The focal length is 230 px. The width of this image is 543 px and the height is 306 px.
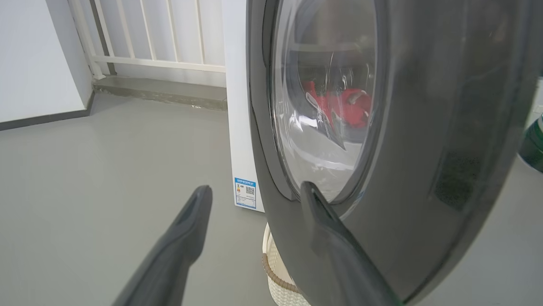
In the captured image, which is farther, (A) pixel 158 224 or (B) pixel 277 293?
(A) pixel 158 224

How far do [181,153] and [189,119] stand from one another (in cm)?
30.8

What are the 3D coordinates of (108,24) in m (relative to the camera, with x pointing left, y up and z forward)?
(0.846, 0.666, 1.111)

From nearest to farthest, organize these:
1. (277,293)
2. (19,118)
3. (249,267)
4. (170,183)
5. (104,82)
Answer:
(277,293) → (249,267) → (170,183) → (19,118) → (104,82)

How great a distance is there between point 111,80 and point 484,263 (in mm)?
1835

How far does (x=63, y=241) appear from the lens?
56.6 cm

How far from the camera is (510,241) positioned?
2.117 feet

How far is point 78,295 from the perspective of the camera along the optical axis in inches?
18.04

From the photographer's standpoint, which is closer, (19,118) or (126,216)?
(126,216)

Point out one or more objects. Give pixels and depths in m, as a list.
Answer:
- small blue label [244, 193]: 0.653 m

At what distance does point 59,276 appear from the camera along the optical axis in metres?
0.49

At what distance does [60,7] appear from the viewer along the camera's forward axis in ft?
3.13

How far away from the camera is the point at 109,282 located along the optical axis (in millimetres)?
489

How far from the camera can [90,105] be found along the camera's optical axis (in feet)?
4.07

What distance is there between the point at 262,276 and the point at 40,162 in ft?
3.26

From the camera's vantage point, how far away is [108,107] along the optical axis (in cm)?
130.8

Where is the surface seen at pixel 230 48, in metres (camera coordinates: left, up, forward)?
(0.081, 0.206, 0.447)

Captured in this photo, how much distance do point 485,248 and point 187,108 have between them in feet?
4.46
